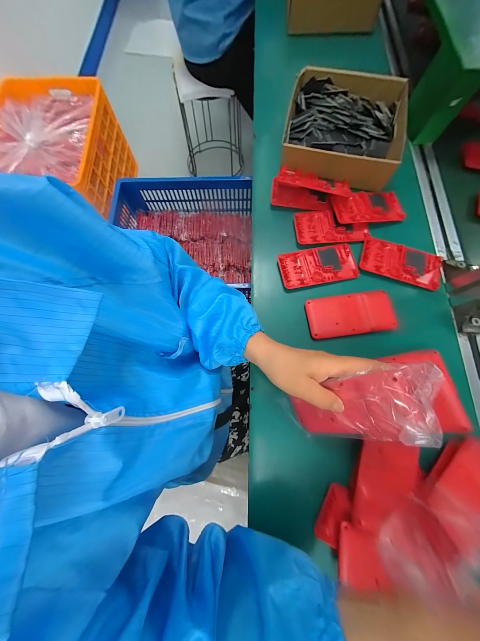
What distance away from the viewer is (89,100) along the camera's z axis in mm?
1058

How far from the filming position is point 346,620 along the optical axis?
0.500ft

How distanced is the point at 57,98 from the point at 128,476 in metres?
1.753

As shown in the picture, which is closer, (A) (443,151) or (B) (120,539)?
(B) (120,539)

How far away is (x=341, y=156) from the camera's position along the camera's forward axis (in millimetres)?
332

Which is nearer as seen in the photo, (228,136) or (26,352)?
(26,352)

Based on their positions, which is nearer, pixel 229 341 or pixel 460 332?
pixel 229 341

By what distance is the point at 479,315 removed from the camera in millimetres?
296

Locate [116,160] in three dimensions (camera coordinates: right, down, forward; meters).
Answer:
(-0.709, -0.922, 1.208)

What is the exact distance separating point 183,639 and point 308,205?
0.518 metres

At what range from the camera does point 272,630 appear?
0.515 feet

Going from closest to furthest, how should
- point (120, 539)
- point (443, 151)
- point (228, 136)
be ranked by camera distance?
point (120, 539), point (443, 151), point (228, 136)

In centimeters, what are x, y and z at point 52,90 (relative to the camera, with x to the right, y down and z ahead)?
(-95.1, -116.8, 106.7)

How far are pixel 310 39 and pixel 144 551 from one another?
101.8cm

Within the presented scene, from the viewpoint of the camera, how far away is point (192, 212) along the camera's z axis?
97.9cm

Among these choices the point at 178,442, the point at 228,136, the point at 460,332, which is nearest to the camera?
the point at 178,442

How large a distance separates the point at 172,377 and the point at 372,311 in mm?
292

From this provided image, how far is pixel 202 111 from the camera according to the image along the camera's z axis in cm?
119.7

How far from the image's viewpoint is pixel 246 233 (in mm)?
964

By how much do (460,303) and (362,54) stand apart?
0.724m

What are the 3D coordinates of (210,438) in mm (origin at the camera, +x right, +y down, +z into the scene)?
(-40, 160, 284)

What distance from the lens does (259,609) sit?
17.0 centimetres

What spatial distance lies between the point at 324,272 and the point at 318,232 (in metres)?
0.074
